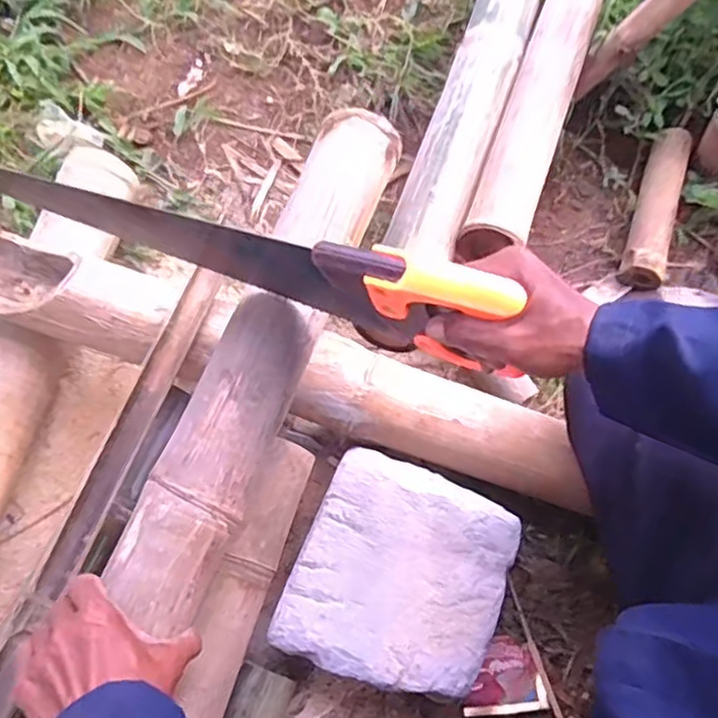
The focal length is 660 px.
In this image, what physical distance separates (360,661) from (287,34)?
851mm

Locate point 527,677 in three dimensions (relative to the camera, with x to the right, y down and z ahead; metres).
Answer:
(0.175, 0.330, 0.641)

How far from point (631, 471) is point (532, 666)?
10.57 inches

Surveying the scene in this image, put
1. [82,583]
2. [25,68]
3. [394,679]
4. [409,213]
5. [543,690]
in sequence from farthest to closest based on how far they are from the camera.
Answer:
[25,68], [409,213], [543,690], [394,679], [82,583]

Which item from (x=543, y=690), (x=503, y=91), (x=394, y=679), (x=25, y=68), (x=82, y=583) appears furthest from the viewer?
(x=25, y=68)

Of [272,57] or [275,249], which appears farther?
[272,57]

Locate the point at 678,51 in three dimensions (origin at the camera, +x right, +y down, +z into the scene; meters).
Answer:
(0.416, -0.395, 0.884)

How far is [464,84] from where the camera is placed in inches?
31.98

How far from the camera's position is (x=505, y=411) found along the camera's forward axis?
67.1 centimetres

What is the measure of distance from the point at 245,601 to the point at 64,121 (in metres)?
0.660

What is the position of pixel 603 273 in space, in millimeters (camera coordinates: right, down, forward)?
(319, -109, 859)

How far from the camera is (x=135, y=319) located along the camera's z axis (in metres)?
0.654

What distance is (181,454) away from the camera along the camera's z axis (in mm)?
506

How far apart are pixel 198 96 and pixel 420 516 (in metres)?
0.676

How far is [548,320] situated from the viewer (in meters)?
0.417

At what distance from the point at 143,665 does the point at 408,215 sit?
1.684 feet

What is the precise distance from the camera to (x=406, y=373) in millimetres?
678

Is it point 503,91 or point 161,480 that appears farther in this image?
point 503,91

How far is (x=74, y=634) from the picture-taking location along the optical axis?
0.420 m

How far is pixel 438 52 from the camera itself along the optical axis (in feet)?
3.218

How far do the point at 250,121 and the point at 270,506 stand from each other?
1.936ft

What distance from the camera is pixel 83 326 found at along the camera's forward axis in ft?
2.140

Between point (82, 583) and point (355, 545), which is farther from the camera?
point (355, 545)
